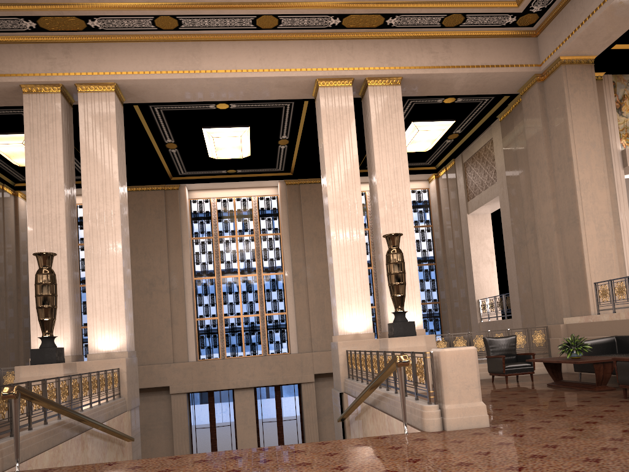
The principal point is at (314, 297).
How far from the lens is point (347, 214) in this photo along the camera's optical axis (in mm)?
10943

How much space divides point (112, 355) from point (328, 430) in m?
9.01

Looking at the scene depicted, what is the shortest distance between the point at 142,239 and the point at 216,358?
4437 mm

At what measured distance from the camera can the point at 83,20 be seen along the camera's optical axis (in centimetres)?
1002

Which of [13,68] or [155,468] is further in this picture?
[13,68]

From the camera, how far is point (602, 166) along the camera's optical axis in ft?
35.6

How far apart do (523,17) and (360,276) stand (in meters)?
6.23

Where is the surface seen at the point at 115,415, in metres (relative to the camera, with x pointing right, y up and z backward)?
(-3.34, -1.97, -9.10)

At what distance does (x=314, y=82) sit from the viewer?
11251mm

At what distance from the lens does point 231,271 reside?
17.9 meters

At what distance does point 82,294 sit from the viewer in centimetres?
1735

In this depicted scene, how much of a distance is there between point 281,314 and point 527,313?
7.93 metres

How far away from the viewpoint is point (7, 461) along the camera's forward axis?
5.13 meters

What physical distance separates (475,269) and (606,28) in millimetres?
7396

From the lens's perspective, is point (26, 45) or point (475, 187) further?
point (475, 187)

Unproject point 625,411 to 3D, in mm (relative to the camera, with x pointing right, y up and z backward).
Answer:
(3278, -1196, -5714)

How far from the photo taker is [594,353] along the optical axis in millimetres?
9102

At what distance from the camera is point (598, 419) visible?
5.36 meters

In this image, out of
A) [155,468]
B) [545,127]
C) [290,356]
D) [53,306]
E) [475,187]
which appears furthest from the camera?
[290,356]

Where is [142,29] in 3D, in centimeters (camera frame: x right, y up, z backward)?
(-331, 518, -1043)

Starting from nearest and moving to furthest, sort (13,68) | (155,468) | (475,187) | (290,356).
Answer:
(155,468)
(13,68)
(475,187)
(290,356)

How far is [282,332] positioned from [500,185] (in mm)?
8137
